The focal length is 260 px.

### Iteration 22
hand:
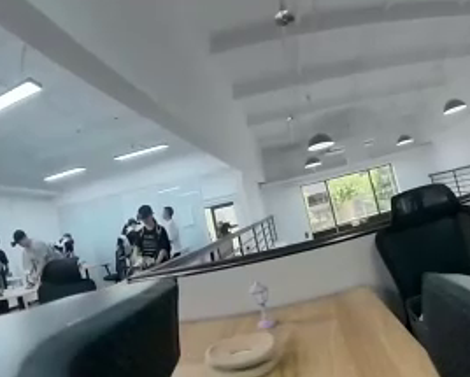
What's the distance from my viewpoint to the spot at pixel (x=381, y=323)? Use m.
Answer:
0.789
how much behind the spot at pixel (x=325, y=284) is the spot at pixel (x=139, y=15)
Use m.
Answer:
0.551

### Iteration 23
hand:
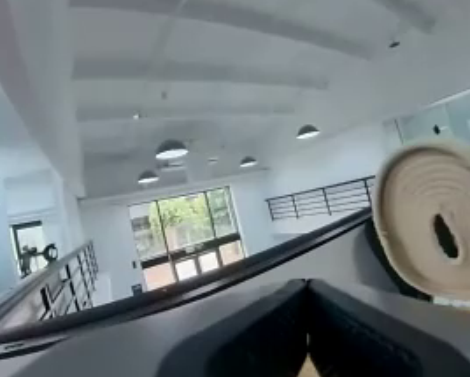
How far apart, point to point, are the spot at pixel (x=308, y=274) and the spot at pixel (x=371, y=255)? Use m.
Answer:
0.348
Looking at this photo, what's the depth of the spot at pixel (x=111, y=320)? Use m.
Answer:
0.591
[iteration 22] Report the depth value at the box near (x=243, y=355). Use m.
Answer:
0.779
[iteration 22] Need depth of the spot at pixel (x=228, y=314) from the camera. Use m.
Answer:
1.373
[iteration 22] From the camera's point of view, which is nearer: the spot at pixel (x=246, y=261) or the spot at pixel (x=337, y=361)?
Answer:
spot at pixel (x=337, y=361)
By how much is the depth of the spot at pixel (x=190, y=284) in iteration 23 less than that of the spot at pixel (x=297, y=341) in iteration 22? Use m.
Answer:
0.189
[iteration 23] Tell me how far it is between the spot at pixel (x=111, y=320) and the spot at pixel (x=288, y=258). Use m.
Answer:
0.516
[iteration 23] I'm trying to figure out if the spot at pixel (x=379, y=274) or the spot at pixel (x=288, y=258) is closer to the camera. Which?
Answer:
spot at pixel (x=288, y=258)
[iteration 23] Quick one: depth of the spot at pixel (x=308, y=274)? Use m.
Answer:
0.854
